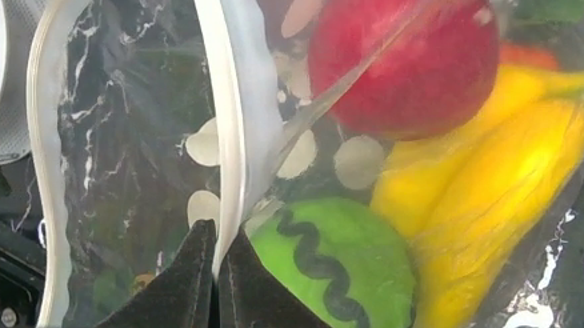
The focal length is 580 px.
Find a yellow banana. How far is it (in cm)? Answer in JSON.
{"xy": [491, 206], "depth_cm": 24.8}
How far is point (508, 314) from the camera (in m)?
0.325
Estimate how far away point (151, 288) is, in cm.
9.7
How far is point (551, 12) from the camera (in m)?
0.306
